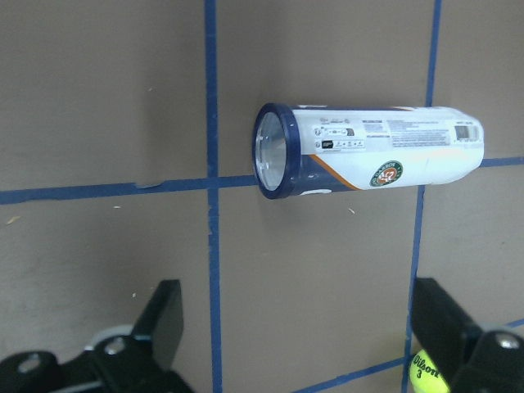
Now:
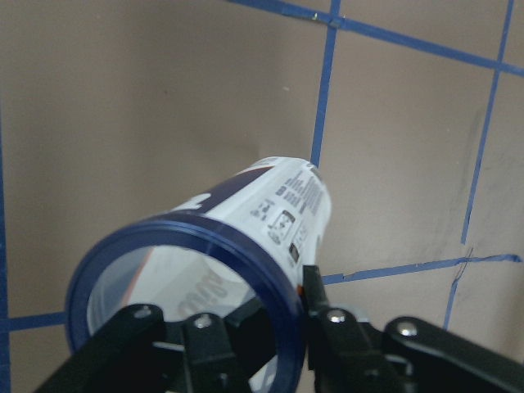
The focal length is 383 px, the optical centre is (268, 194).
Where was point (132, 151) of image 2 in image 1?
[297, 43]
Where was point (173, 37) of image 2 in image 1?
out of view
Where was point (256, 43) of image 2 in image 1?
out of view
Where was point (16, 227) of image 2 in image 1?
[223, 102]
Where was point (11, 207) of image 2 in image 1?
[220, 86]
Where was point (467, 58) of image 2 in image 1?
out of view
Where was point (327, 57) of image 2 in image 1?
out of view
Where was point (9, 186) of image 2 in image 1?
[218, 69]
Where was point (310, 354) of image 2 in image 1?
on the gripper
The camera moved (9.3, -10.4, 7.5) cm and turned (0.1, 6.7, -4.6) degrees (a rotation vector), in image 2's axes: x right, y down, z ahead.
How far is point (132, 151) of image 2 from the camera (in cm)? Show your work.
Match in image 1: (297, 43)
Lens distortion: small
With the camera's turn undone = (297, 43) rotated by (-0.1, -6.7, 4.6) degrees = (264, 45)
Disparity in x = 264 − 132 = 132 px
Pixels from centre = 264 − 268 = -4 px
Depth = (focal length × move right − pixels from centre × move ahead) ÷ disparity = (383 × 9.3 − (-4) × 7.5) ÷ 132 = (3561.9 − (-30)) ÷ 132 = 3591.9 ÷ 132 = 27.2 cm
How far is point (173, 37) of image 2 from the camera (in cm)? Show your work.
Match in image 1: out of view, so can't triangulate
Depth ≈ 26.7 cm
